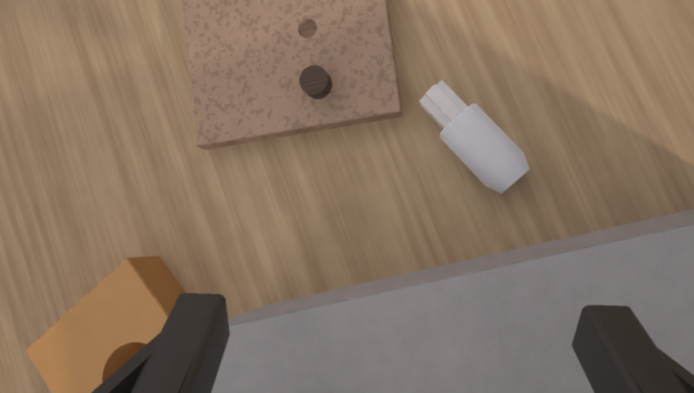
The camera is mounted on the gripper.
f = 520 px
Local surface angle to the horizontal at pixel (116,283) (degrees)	0
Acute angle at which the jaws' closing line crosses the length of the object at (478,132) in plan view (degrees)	47
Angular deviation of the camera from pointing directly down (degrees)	12
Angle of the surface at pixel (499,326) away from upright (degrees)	90
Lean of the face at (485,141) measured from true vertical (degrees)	90
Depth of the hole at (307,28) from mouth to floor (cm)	0.4
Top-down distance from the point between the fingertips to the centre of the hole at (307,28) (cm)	11.3
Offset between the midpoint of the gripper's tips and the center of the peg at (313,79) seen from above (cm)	8.9
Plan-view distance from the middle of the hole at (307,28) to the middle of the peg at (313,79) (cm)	2.4
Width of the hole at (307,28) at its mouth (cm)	0.8
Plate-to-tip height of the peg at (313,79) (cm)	0.7
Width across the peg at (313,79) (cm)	1.2
